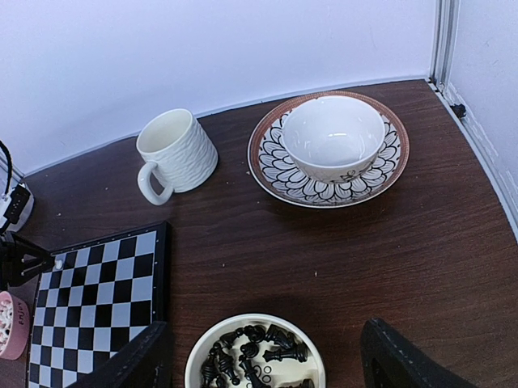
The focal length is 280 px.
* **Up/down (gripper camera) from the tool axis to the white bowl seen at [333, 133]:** up
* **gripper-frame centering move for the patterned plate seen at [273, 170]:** 0.01 m to the right; 0.03 m down
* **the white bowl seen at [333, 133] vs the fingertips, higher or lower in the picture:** higher
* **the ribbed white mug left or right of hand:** left
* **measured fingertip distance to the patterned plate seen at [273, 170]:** 0.28 m
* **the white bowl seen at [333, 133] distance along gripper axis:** 0.28 m
